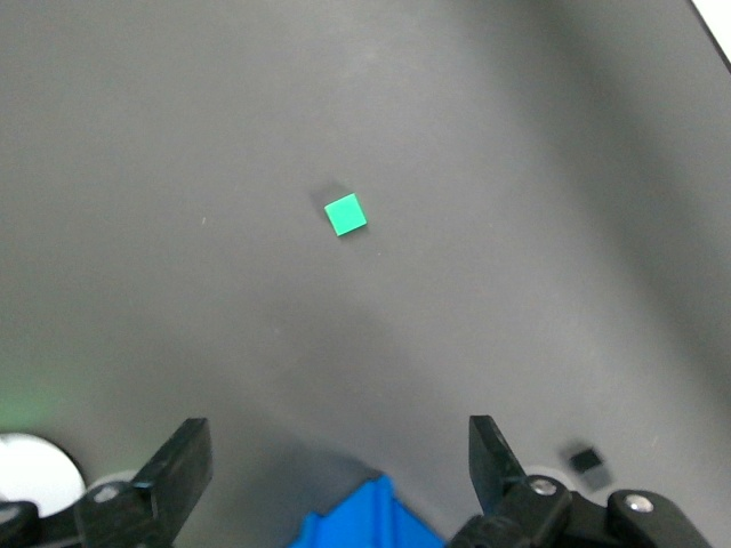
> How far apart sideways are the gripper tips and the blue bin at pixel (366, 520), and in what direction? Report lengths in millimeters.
Right: 6 mm.
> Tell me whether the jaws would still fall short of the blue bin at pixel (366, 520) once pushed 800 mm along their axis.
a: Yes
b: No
b
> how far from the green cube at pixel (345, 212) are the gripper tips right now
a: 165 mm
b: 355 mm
b
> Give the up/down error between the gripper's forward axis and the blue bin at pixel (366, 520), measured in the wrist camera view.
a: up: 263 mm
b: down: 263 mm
b
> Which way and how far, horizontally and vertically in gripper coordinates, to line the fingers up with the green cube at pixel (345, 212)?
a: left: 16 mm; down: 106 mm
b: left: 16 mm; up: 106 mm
b
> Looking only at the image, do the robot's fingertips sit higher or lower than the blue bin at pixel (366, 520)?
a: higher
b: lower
a
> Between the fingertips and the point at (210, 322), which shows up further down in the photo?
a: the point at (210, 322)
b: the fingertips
b
